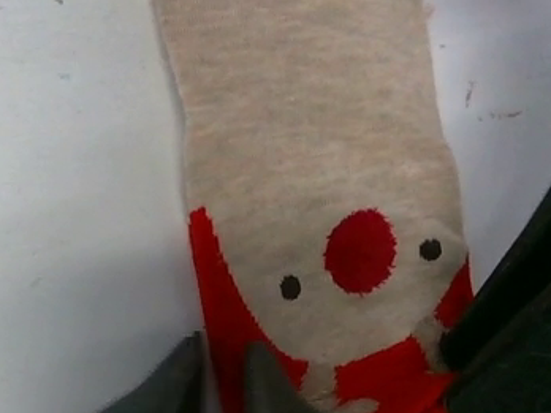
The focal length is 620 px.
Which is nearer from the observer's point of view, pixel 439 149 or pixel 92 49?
pixel 92 49

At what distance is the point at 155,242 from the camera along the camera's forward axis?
0.149m

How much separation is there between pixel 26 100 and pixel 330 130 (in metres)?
0.076

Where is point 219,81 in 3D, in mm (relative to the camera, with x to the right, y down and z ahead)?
(-14, -30, 157)

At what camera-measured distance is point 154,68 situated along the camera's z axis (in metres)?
0.154

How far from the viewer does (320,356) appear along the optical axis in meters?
0.157

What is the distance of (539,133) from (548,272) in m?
0.079

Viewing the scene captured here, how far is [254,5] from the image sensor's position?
163 millimetres

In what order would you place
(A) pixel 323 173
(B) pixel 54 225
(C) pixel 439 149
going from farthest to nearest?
(C) pixel 439 149
(A) pixel 323 173
(B) pixel 54 225

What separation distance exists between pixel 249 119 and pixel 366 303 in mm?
57

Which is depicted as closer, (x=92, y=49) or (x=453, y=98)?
(x=92, y=49)

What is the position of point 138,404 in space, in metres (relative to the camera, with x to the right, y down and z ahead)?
(-0.022, 0.032, 0.096)

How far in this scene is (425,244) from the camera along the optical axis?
0.175 m

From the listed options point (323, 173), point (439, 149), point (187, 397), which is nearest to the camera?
point (187, 397)

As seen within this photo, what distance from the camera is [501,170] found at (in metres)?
0.202

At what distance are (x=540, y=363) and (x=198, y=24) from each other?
0.112 metres

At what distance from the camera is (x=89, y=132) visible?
0.476 feet

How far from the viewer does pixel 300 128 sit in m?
0.164

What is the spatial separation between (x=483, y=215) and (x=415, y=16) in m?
0.063

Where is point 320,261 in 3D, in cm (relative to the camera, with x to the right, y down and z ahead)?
(1.2, 1.5, 16.1)

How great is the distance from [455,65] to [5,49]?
0.129m

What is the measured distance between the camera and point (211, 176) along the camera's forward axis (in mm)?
153

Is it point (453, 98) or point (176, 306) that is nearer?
point (176, 306)
